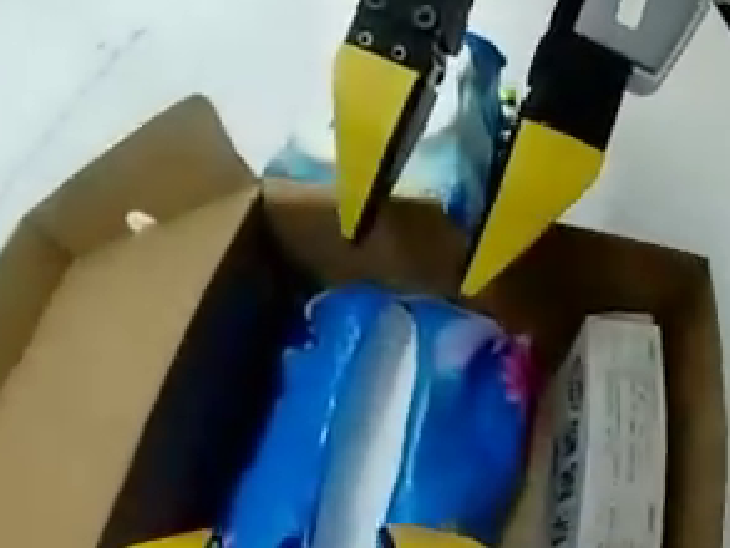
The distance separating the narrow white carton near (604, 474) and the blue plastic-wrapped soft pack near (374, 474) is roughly 6.8 centimetres.
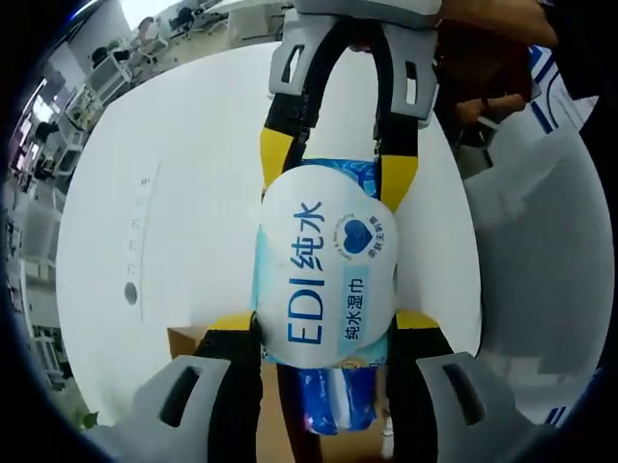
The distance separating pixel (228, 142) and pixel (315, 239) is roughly 29.7 centimetres.
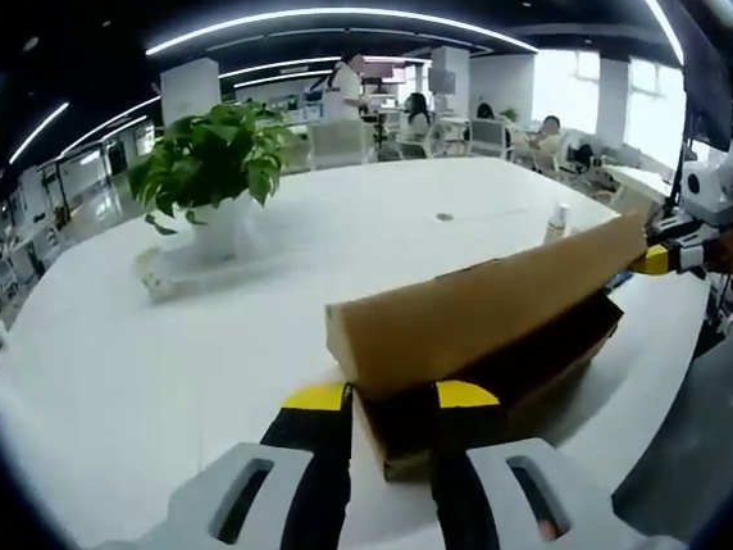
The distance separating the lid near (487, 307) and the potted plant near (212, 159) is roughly 44.8 centimetres.
